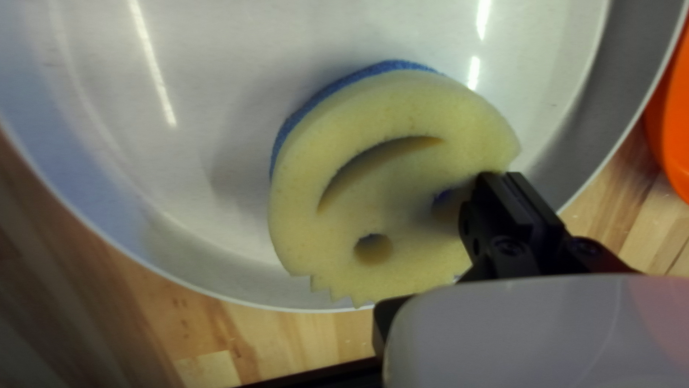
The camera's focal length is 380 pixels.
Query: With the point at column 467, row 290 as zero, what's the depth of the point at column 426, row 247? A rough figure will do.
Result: Approximately 87 mm.
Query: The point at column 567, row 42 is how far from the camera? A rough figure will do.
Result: The depth is 169 mm.
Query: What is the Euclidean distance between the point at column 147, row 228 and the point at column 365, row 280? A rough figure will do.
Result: I'd say 100 mm.
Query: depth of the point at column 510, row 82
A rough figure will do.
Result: Looks like 175 mm.
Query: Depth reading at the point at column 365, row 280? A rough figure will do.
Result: Close to 168 mm.
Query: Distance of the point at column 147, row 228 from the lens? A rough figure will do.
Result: Its depth is about 171 mm.
